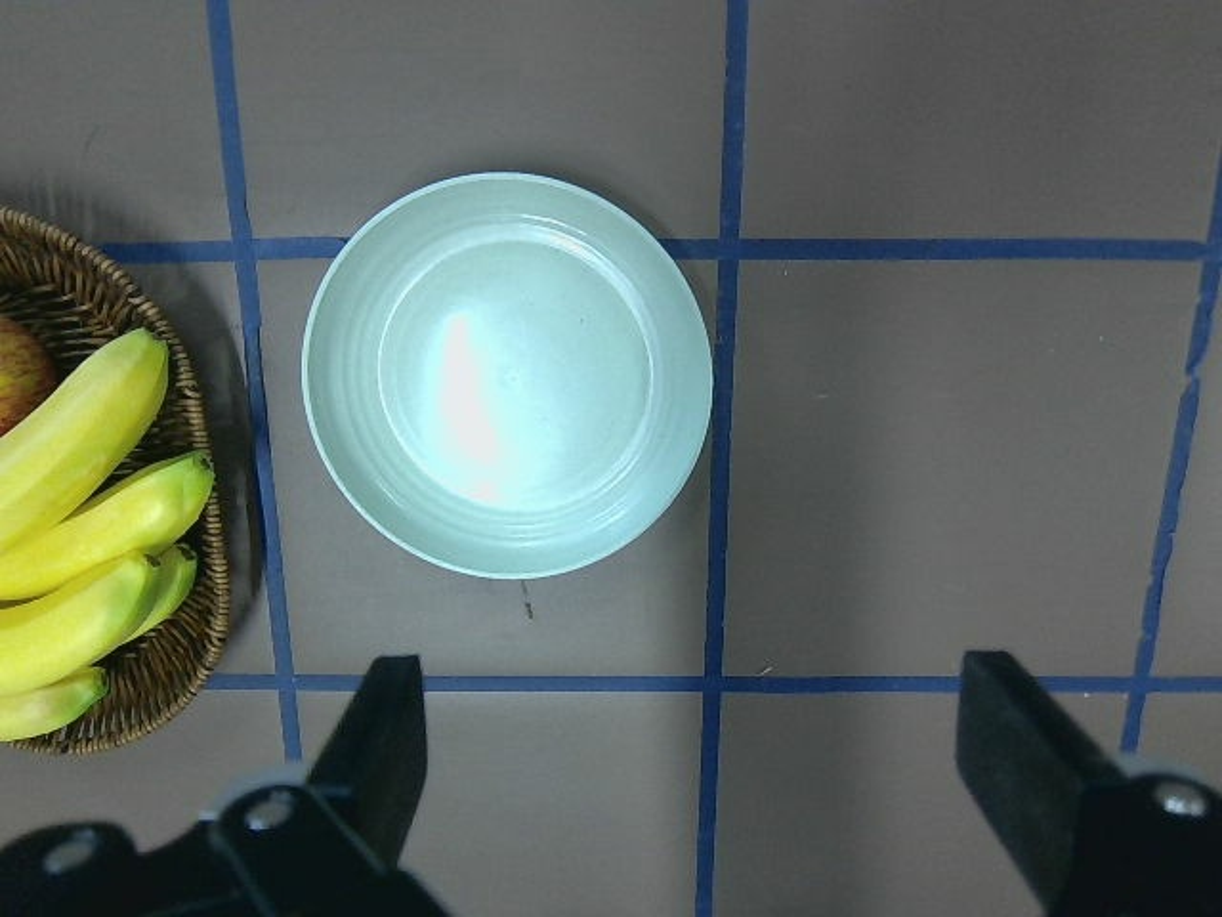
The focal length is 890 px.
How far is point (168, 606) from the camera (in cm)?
43.5
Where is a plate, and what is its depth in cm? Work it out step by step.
Location: (506, 367)
Endpoints: (302, 376), (711, 376)
Size in pixels = 711 − 302 = 409 px
Real size ≈ 19.7 cm
Depth = focal length × real size / size in pixels = 890 × 19.7 / 409 = 42.9 cm
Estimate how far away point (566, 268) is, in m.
0.435
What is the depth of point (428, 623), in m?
0.492
